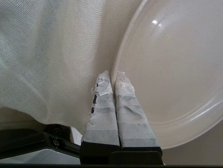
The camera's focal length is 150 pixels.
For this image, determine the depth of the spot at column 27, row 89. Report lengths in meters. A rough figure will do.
0.14
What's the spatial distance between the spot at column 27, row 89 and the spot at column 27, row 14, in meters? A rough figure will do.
0.07
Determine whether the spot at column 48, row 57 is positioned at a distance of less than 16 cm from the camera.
yes
